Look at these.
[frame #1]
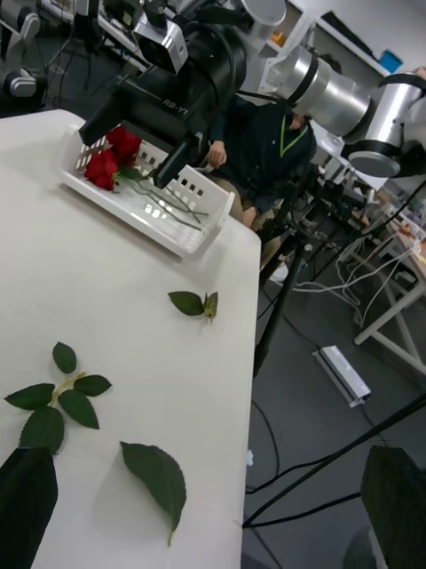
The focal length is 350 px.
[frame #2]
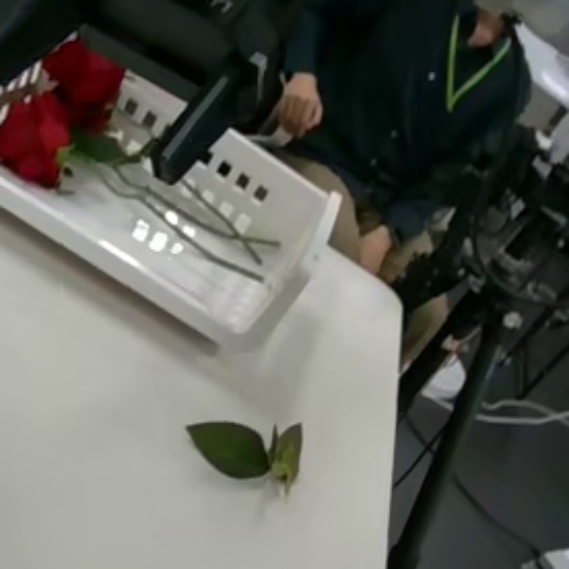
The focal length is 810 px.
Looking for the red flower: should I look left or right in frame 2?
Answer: Left
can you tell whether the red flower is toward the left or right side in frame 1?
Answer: Left
